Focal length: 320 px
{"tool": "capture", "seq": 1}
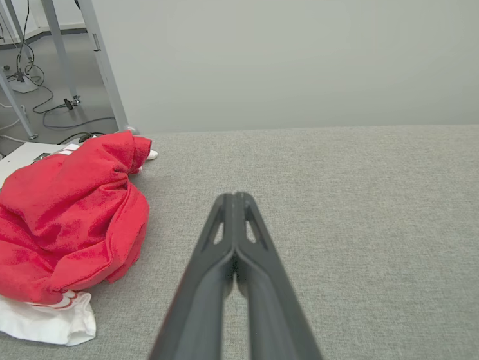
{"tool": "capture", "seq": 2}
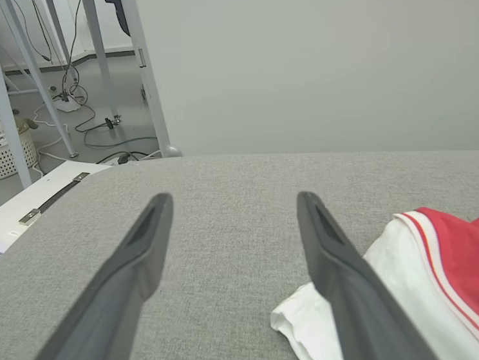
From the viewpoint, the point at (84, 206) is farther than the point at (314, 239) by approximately 0.265 meters.
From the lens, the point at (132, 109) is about 1.711 meters away.
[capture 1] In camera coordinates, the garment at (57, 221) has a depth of 0.248 meters.
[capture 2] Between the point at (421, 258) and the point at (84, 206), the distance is 0.333 meters.
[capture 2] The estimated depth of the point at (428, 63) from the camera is 0.515 meters.
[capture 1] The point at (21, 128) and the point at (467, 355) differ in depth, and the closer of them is the point at (467, 355).
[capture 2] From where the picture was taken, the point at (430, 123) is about 0.570 meters away.
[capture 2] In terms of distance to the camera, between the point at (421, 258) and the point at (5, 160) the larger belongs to the point at (5, 160).
